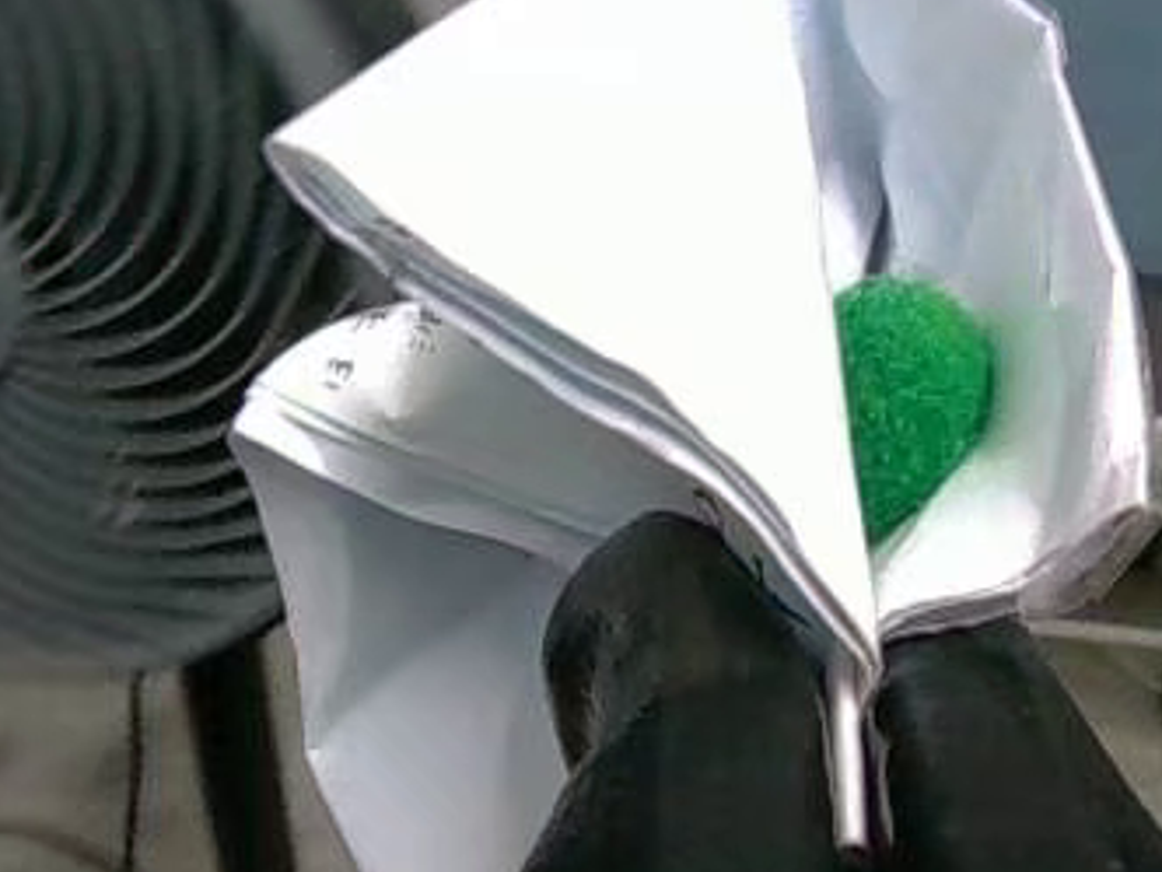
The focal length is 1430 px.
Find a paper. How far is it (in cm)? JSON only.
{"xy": [757, 89], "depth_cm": 9.7}
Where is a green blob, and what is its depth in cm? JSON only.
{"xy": [915, 351], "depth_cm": 9.9}
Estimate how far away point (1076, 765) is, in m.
0.069
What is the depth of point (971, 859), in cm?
6.4
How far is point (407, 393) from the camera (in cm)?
10.7
